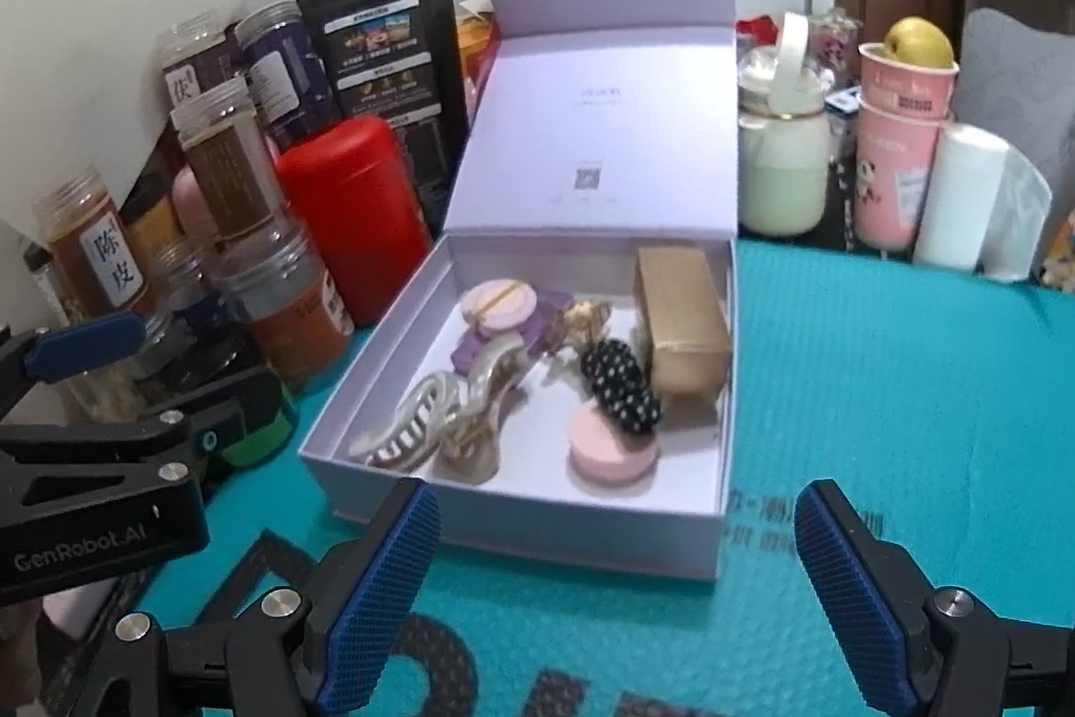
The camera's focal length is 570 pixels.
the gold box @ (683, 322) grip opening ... 1.9 in
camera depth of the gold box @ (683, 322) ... 12.4 in
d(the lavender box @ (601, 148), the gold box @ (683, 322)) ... 7.2 in
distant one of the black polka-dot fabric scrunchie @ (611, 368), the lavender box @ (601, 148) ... the lavender box
